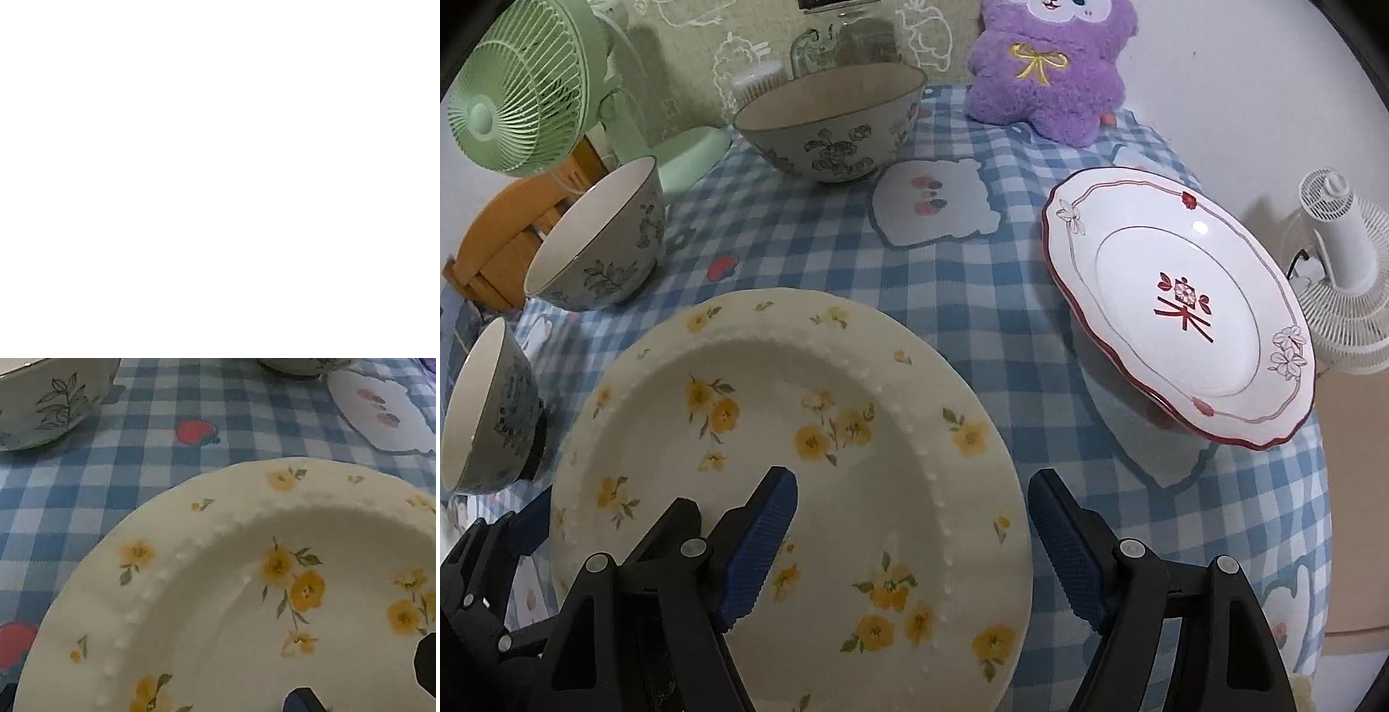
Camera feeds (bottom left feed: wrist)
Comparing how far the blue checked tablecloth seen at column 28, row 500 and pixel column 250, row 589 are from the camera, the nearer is pixel column 250, row 589.
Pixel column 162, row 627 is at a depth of 0.112m.
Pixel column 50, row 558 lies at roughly 0.151m from the camera.
